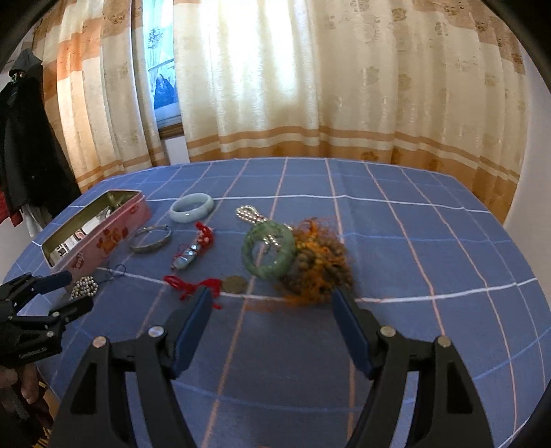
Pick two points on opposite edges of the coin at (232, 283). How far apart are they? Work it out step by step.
Physical size ≈ 2.4 cm
Endpoints: (222, 283), (247, 285)
Size in pixels = √((247 − 222)² + (285 − 283)²) = 25 px
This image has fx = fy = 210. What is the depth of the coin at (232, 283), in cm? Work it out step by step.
Distance = focal length × physical size / size in pixels = 210 × 2.4 / 25 = 20.2 cm
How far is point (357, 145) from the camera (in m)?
0.705
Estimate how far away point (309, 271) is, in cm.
17.3
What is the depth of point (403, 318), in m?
0.143
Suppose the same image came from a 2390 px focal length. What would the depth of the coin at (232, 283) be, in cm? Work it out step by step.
Distance = focal length × physical size / size in pixels = 2390 × 2.4 / 25 = 229.4 cm
